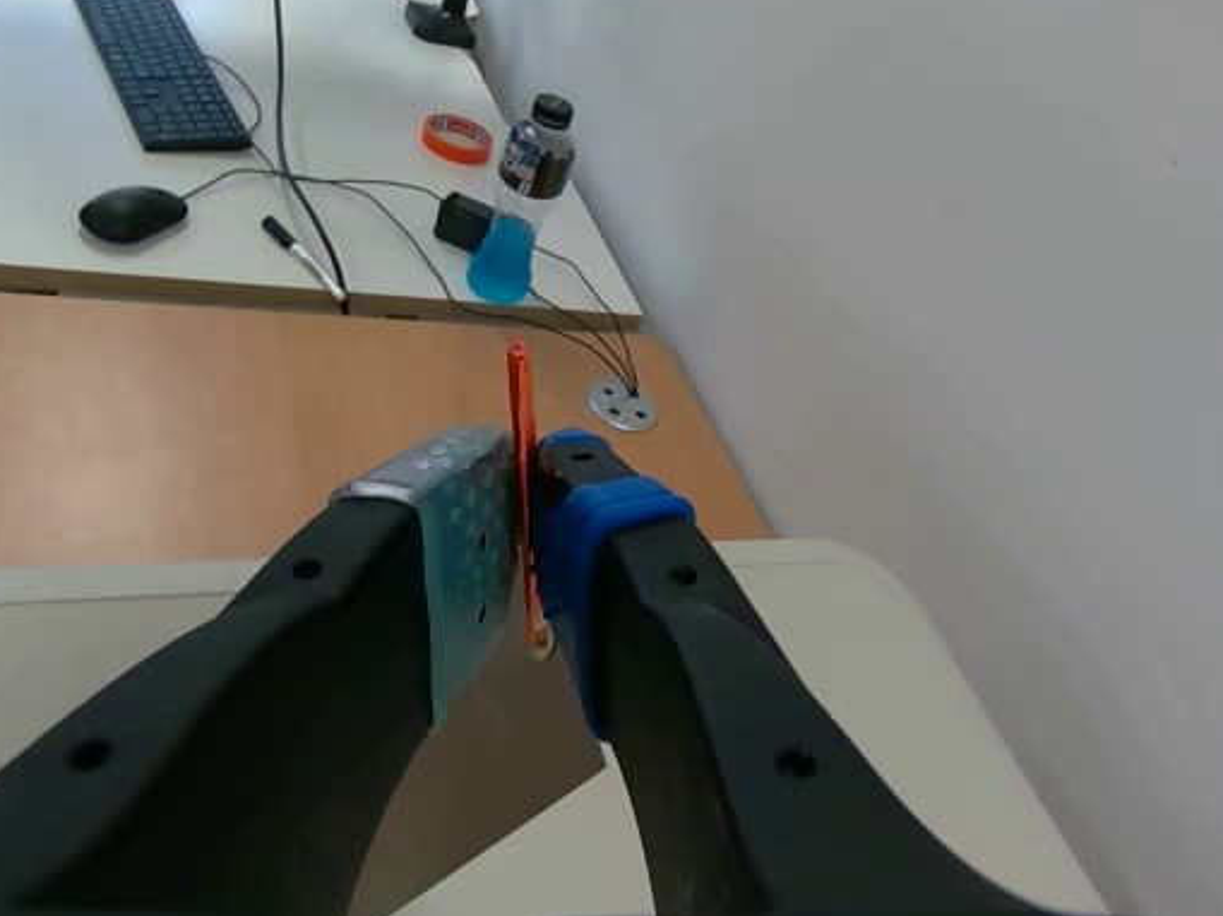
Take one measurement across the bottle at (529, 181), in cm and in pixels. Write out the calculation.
Actual size ~ 22.5 cm
Endpoints: (496, 300), (554, 97)
Size in the image = sqrt((554 - 496)**2 + (300 - 97)**2) = 211 px
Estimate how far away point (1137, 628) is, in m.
0.602
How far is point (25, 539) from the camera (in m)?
0.653
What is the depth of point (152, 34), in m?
1.136
